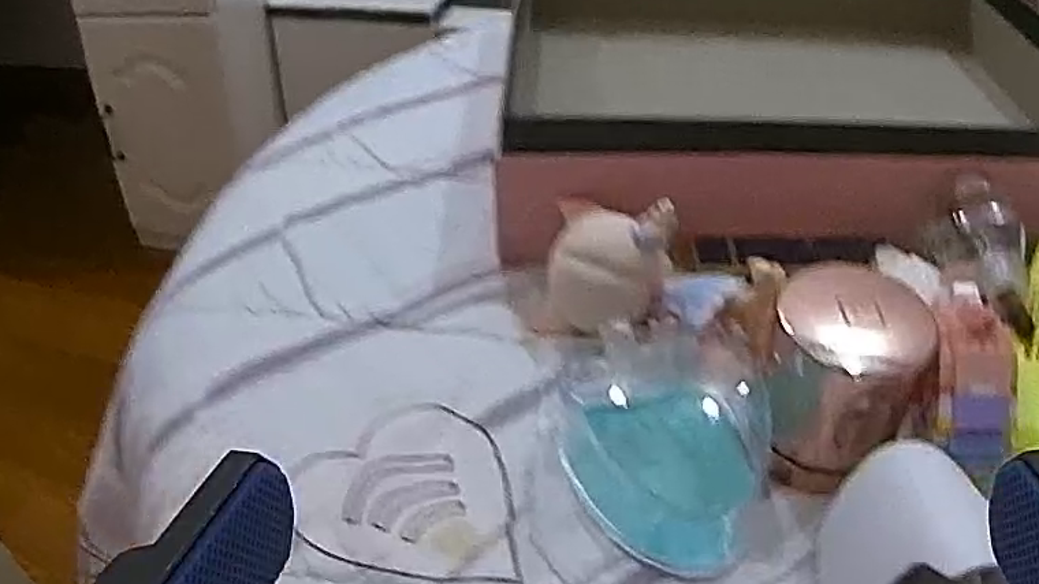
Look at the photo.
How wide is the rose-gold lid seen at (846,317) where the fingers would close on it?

0.046 meters

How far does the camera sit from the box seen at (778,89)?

0.435 meters

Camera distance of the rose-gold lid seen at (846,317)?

0.221 meters

